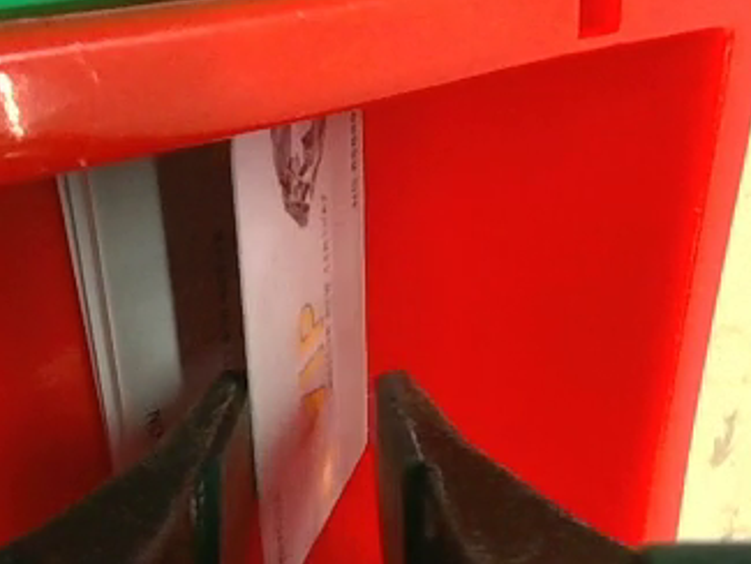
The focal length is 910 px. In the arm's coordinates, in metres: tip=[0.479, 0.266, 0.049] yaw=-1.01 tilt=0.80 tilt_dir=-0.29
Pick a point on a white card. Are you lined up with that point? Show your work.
White card: at (296, 172)
Where the gripper would land, going straight down: (312, 385)
Gap right in the image ~ -0.003 m
Gap up in the image ~ 0.037 m
Image right, in the arm's axes = (cos(yaw), sin(yaw)) = (cos(-1.01), sin(-1.01)) = (0.532, -0.847)
Image up, in the arm's axes = (-sin(yaw), cos(yaw)) = (0.847, 0.532)
Move = gap right * image right + gap up * image up = -0.003 * (0.532, -0.847) + 0.037 * (0.847, 0.532) = (0.030, 0.022) m
Goal = tip + move = (0.479, 0.266) + (0.030, 0.022) = (0.509, 0.288) m
Length of the move = sqrt(0.030**2 + 0.022**2) = 0.037 m
Lined up (within 0.02 m)? 0.037 >= 0.02, so no
